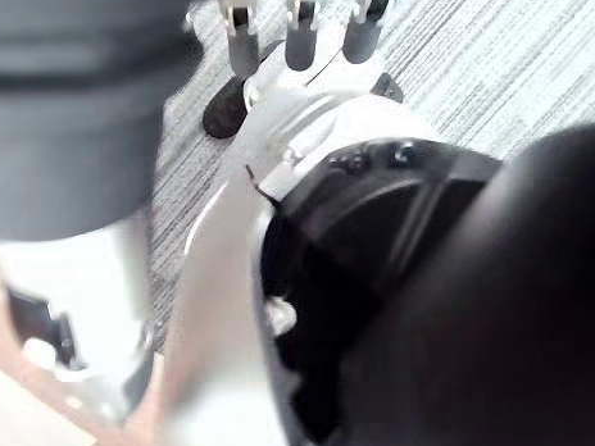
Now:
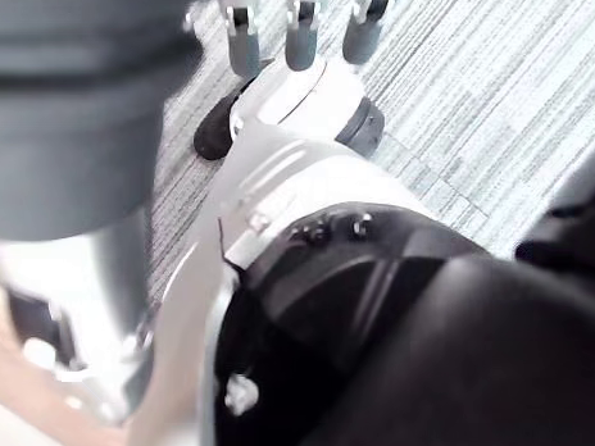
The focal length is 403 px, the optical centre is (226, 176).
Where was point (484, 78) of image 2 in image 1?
[498, 70]
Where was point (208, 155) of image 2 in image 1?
[217, 133]
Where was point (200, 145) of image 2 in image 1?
[209, 123]
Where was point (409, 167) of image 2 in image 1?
hidden
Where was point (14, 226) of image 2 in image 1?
on the gripper
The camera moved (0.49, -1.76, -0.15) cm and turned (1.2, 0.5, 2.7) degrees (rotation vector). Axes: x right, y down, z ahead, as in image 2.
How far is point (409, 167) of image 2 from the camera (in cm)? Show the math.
Same point in image 1: hidden, so can't triangulate
Depth ≈ 65.1 cm
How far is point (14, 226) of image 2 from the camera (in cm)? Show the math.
Same point in image 1: it moves with the camera, so can't triangulate
Depth ≈ 6.7 cm
